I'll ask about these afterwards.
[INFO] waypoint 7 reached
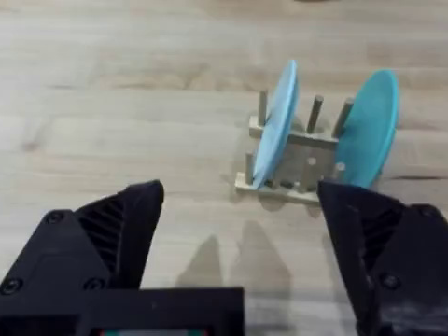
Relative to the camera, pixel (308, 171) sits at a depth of 28.1 cm.
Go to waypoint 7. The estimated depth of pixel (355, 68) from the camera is 40.2 cm.
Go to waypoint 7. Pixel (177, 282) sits 30.4 cm from the camera.
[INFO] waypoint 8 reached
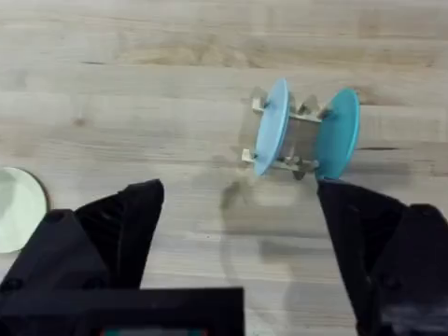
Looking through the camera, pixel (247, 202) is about 45.5 cm away.
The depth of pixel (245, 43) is 46.7 cm.
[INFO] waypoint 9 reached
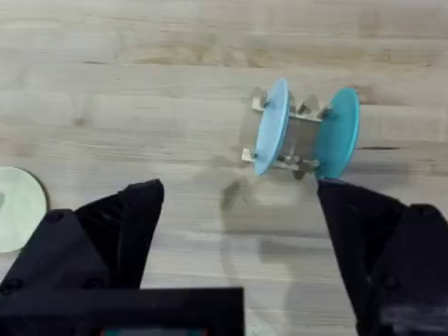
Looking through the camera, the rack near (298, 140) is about 45.2 cm away.
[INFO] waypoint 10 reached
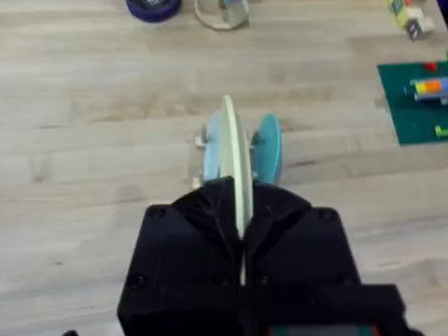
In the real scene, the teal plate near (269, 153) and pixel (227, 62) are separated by 22.1 cm, point to point.
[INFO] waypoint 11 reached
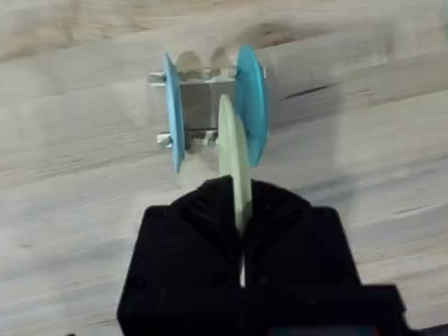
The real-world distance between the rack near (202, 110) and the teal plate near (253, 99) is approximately 10.2 cm.
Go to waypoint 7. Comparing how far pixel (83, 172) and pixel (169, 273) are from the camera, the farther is pixel (83, 172).
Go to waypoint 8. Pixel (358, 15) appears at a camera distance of 45.6 cm.
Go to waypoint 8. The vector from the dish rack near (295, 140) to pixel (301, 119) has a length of 3.0 cm.
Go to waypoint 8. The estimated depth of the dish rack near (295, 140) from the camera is 45.3 cm.
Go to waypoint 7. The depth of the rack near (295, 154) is 35.3 cm.
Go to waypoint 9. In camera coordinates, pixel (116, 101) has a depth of 47.7 cm.
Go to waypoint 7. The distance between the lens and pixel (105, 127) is 38.4 cm.
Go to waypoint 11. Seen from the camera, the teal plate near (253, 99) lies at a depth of 30.6 cm.
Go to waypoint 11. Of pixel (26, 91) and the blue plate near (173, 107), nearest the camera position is the blue plate near (173, 107).
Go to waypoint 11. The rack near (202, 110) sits 39.4 cm from the camera.
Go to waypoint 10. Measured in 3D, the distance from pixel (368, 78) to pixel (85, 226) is 53.4 cm.
